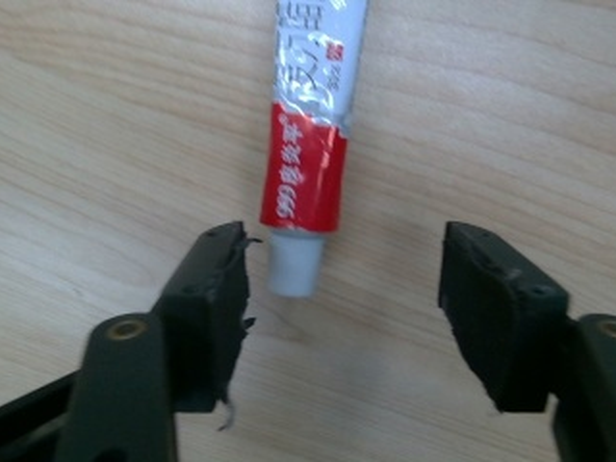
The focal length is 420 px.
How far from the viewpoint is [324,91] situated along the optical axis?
0.319 feet

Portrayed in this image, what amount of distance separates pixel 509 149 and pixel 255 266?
0.081 metres

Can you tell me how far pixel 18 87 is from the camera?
114 mm

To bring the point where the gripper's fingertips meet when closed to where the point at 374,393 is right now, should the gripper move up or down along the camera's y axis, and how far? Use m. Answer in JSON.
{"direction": "down", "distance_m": 0.046}

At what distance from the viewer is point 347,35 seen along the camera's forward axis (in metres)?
0.096

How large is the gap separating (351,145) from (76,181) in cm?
7.9

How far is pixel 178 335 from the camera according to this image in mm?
69

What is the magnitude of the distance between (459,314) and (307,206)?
4.2 centimetres

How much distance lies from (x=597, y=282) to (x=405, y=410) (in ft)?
0.237

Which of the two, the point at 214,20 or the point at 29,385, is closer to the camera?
the point at 214,20

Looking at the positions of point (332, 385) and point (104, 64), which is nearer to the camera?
point (104, 64)

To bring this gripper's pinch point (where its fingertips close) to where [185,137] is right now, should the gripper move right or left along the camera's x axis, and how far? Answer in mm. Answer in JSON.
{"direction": "left", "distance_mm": 44}

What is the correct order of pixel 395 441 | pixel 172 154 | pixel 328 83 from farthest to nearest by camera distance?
pixel 395 441 > pixel 172 154 > pixel 328 83

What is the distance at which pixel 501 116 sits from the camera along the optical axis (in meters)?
0.115

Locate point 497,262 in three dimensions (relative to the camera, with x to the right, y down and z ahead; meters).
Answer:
(0.035, 0.006, 0.076)

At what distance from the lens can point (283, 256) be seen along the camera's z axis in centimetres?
10.6

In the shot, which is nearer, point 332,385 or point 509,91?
point 509,91

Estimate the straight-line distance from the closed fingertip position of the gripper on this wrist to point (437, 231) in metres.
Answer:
0.031

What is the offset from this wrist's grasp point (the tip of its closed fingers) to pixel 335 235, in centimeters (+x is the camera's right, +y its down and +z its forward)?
(-0.1, -0.5, 1.1)

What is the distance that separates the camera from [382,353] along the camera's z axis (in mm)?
132

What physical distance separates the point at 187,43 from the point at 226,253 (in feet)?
0.211

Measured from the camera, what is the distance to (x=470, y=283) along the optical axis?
8.2 centimetres

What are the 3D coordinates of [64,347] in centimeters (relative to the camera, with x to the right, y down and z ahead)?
(-7.7, 3.7, 13.2)

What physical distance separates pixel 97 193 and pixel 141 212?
0.014m

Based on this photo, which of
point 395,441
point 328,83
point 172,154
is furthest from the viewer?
point 395,441

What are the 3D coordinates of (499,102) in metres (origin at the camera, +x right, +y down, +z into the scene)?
(0.053, -0.035, 0.115)

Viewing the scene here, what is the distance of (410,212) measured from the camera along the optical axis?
0.399ft
